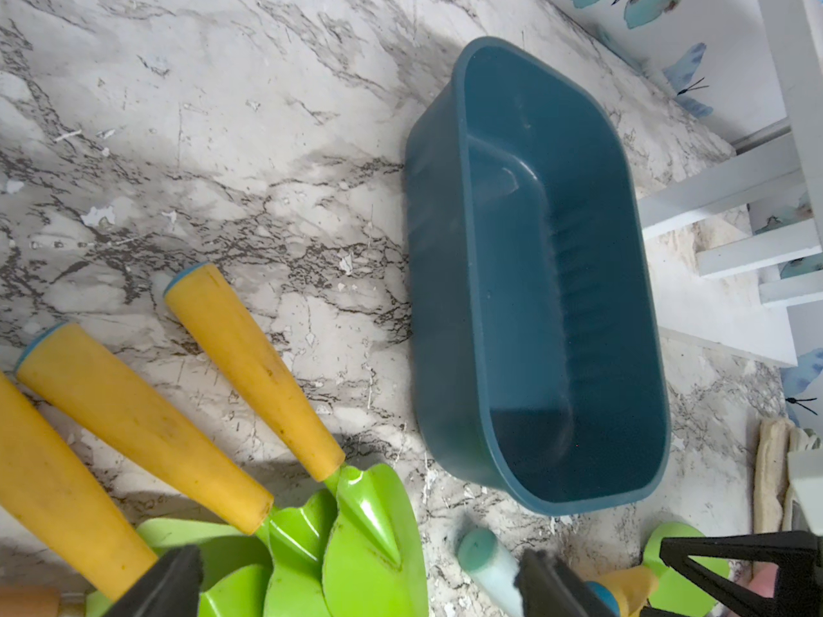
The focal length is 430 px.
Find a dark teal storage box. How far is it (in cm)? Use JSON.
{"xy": [539, 394], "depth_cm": 30.4}
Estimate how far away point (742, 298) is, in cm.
50.3
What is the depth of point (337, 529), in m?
0.182
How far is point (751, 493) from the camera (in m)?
0.462
